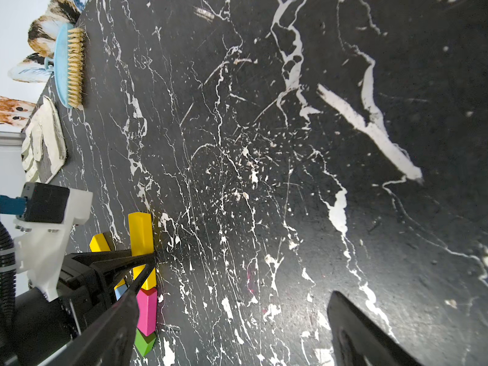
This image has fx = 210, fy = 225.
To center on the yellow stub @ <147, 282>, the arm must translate left.
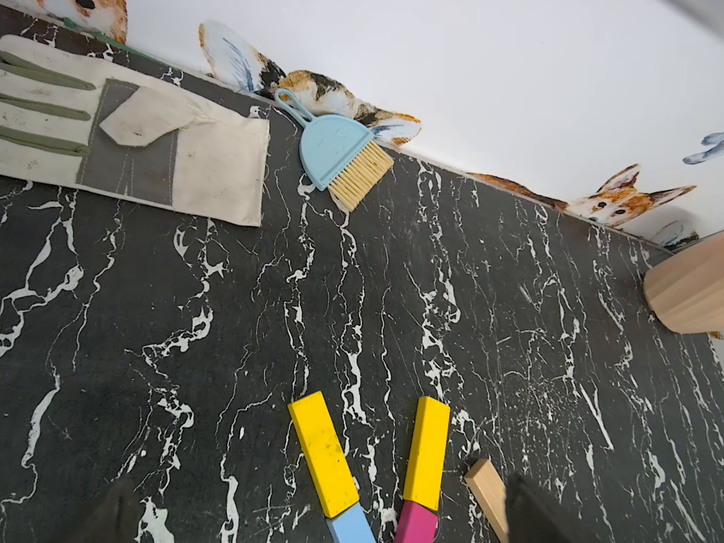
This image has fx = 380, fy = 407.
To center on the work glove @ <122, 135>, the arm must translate left.
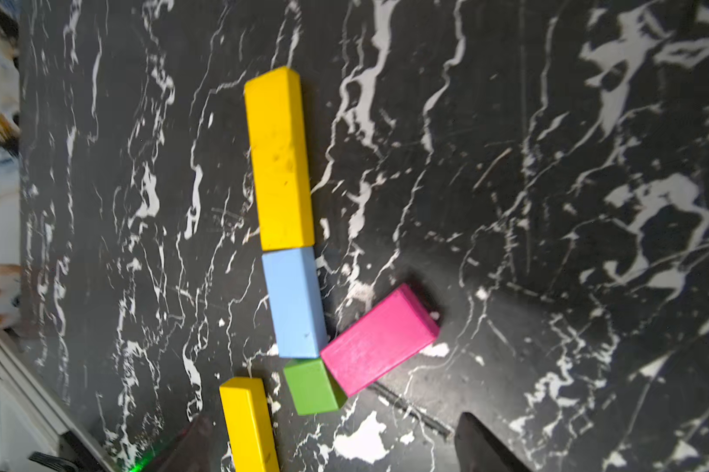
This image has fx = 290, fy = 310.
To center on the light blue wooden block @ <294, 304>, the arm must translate left.
